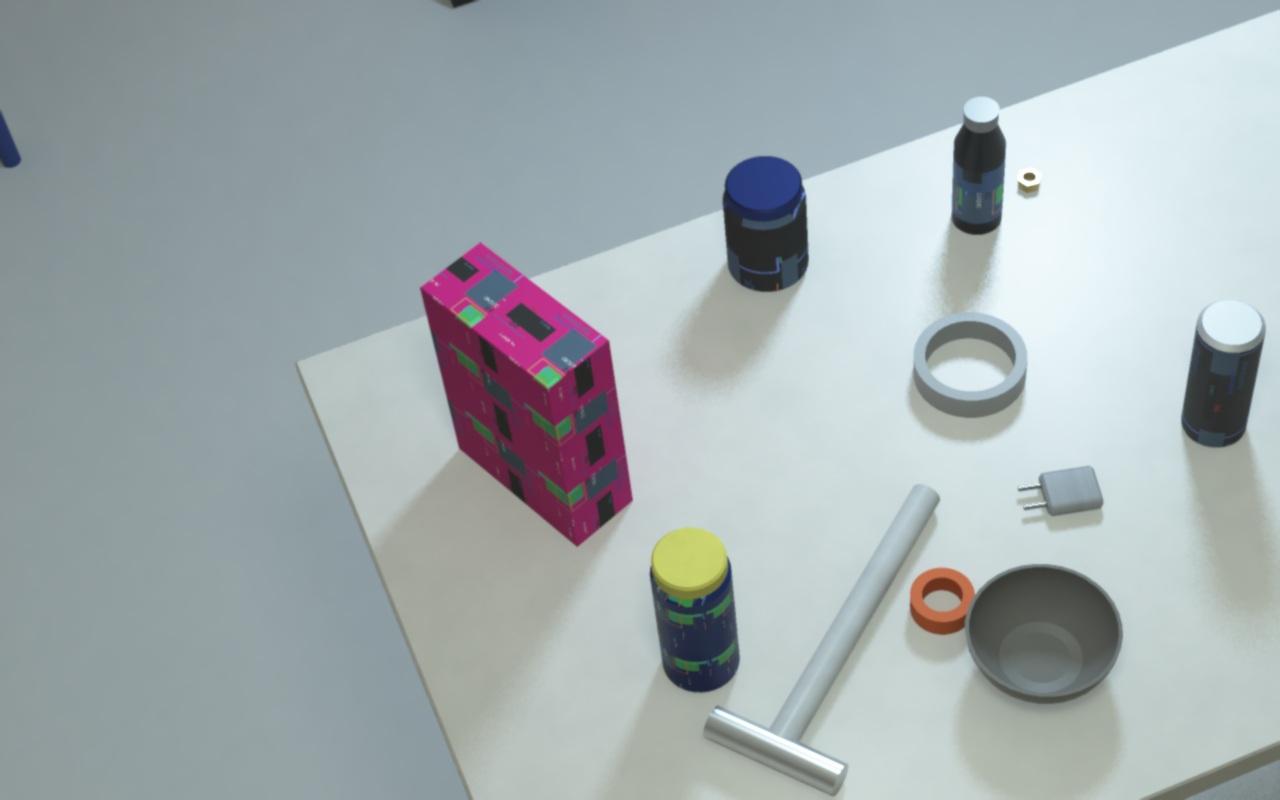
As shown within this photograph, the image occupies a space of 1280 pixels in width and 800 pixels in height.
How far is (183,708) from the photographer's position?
2.773 meters

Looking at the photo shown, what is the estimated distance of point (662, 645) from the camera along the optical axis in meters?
1.783

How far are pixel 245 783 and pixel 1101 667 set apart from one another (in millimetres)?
1255

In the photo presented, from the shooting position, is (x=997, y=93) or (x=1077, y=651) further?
(x=997, y=93)

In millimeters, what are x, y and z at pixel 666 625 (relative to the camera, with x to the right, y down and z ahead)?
(20, 169, 1746)

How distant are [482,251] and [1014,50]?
1.681 m

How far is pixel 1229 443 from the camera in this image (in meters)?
1.907

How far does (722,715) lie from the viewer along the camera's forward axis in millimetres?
1770

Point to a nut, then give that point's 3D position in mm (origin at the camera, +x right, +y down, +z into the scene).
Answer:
(1029, 185), at (350, -193, 2095)

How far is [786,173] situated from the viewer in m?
1.995

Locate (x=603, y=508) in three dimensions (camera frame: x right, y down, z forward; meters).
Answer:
(-0.030, 0.088, 1.902)

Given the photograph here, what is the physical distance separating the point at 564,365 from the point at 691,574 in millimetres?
186

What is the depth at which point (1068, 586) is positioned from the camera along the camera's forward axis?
5.936 ft

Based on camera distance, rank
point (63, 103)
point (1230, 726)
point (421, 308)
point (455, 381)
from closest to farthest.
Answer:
1. point (1230, 726)
2. point (455, 381)
3. point (421, 308)
4. point (63, 103)

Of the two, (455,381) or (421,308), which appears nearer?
(455,381)

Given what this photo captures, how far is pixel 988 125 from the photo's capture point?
1.980m

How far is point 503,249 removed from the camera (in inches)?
125.09

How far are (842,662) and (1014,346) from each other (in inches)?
13.31
